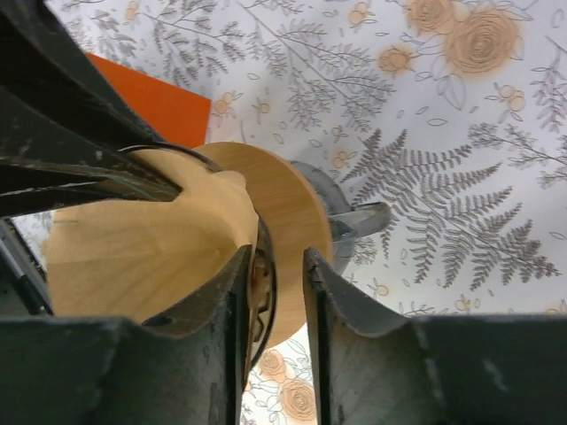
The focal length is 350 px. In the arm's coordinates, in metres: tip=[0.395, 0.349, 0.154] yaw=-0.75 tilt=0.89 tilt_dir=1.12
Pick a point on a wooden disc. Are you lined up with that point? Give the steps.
Wooden disc: at (284, 198)
Where the gripper would land if it went straight down: (277, 254)
Gap right in the image ≈ -0.006 m, after correcting for the viewing angle (in raw pixels, the point is right of the landing spot)
Gap up in the image ≈ 0.024 m
Image right, in the arm's axes = (cos(yaw), sin(yaw)) = (cos(-0.75), sin(-0.75)) = (0.732, -0.682)
Image up, in the arm's axes = (-sin(yaw), cos(yaw)) = (0.682, 0.732)
Move = gap right · image right + gap up · image up = -0.006 · (0.732, -0.682) + 0.024 · (0.682, 0.732) = (0.012, 0.022) m
New position = tip + move = (0.395, 0.349) + (0.012, 0.022) = (0.407, 0.371) m
Distance to move = √(0.012² + 0.022²) = 0.025 m
Lined up (within 0.02 m)? 0.025 ≥ 0.02, so no
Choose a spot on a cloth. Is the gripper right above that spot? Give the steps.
Cloth: at (428, 104)
Where the gripper would land if it went straight down: (277, 254)
Gap right in the image ≈ 0.068 m
Gap up in the image ≈ 0.091 m
Image right, in the arm's axes = (cos(yaw), sin(yaw)) = (cos(-0.75), sin(-0.75)) = (0.732, -0.682)
Image up, in the arm's axes = (-sin(yaw), cos(yaw)) = (0.682, 0.732)
Move = gap right · image right + gap up · image up = 0.068 · (0.732, -0.682) + 0.091 · (0.682, 0.732) = (0.112, 0.020) m
New position = tip + move = (0.395, 0.349) + (0.112, 0.020) = (0.507, 0.369) m
Distance to move = √(0.112² + 0.020²) = 0.114 m
Lined up (within 0.02 m)? 0.114 ≥ 0.02, so no
